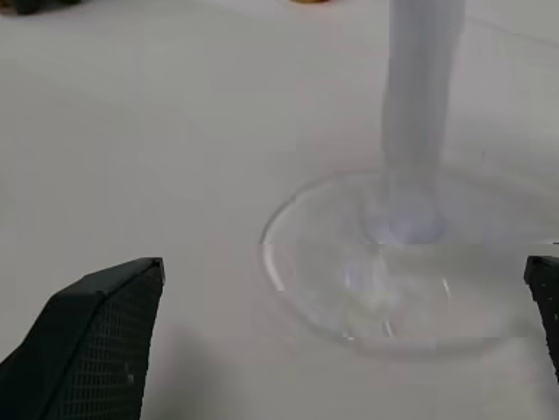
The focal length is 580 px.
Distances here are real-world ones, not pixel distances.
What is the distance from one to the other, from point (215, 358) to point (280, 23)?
0.23 m

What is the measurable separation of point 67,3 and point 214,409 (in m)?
0.30

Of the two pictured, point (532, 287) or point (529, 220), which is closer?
point (532, 287)

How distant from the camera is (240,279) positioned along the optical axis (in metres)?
0.15

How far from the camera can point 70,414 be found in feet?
0.21

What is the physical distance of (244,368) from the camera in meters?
0.13

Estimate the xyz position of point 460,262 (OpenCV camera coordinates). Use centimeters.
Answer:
(4.9, 1.4, 15.5)

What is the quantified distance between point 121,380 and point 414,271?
0.09 metres

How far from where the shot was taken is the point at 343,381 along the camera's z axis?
0.413 ft

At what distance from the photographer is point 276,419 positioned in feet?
0.39

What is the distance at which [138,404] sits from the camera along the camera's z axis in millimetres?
87

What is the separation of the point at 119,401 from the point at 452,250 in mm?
108

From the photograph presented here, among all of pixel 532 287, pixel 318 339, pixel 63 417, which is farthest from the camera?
pixel 318 339

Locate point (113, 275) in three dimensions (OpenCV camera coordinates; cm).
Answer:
(-2.5, 1.0, 8.7)

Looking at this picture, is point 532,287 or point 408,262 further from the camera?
point 408,262

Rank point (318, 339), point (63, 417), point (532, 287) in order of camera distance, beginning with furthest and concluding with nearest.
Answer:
point (318, 339)
point (532, 287)
point (63, 417)

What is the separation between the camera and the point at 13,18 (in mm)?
345

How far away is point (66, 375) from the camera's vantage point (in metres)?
0.06

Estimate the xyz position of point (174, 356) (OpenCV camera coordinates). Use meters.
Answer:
(-0.024, 0.034, 0.132)

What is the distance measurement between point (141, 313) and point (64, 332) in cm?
2.3

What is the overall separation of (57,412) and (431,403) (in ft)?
0.28

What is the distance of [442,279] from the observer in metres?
0.15
